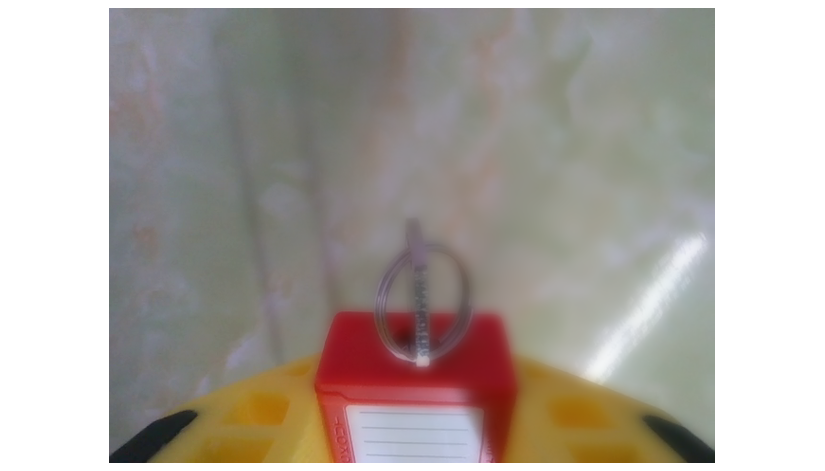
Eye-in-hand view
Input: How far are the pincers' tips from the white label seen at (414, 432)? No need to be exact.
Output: The Euclidean distance from the gripper fingertips to the white label seen at (414, 432) is 24 millimetres.
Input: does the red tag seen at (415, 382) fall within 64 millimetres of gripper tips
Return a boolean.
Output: True
